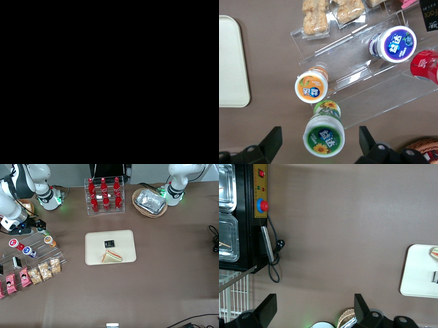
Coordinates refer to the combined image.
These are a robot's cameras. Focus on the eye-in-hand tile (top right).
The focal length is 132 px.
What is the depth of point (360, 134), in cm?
12.8
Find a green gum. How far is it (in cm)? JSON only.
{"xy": [324, 137], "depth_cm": 17.0}
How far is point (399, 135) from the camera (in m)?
0.420
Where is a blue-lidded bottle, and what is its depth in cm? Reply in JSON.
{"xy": [398, 44], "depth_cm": 19.9}
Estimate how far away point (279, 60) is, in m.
0.386
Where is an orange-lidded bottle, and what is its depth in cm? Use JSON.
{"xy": [312, 89], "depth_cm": 22.0}
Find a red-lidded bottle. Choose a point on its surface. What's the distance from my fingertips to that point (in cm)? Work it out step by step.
Where the fingertips would meet: at (321, 127), depth ≈ 15.5 cm
Red-lidded bottle: at (424, 65), depth ≈ 19.3 cm
Forward = object depth - fingertip depth = 19.3 - 15.5 = 3.8 cm
Right of the fingertips ≈ 14.9 cm
Down from the fingertips ≈ -7.8 cm
Distance = √(forward² + right² + down²) = √(3.8² + 14.9² + (-7.8)²) = 17.2 cm
